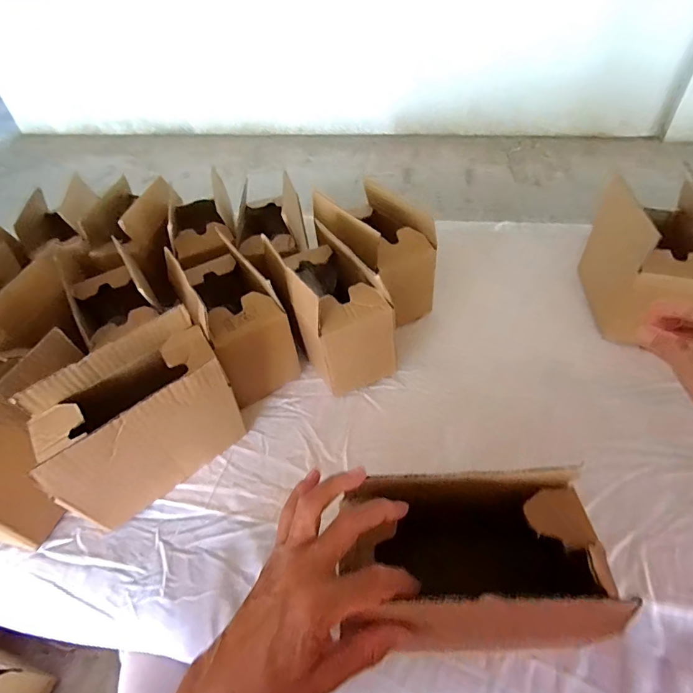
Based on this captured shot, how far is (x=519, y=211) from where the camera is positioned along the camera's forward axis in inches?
89.33

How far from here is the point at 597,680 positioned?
1.094 ft

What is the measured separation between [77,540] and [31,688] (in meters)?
0.667

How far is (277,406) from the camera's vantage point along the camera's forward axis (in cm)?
55.6

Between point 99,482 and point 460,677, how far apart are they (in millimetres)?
360

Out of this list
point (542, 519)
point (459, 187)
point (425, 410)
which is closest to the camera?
point (542, 519)

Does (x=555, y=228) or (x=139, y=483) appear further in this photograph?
(x=555, y=228)

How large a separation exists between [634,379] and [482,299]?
0.792ft

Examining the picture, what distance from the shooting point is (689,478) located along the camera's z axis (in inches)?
17.05

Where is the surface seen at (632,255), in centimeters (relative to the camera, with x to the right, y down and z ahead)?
(35.8, -11.4, 51.2)

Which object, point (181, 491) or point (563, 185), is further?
point (563, 185)

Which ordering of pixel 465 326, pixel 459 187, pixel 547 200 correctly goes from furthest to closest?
pixel 459 187 > pixel 547 200 > pixel 465 326

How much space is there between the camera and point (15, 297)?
0.512m

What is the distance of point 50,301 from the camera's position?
56.0cm

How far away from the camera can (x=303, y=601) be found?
23.3 cm

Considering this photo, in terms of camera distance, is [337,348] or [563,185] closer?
[337,348]

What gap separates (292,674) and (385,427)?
31.0 cm

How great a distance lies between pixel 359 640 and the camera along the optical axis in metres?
0.240

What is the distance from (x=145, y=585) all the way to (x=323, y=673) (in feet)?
0.897

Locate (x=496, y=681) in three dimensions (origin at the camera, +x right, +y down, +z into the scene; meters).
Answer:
(0.124, 0.276, 0.337)

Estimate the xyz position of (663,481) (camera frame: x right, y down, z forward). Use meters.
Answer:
(0.338, 0.144, 0.437)

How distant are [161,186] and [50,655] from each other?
40.00 inches

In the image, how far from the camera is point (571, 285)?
0.665 meters
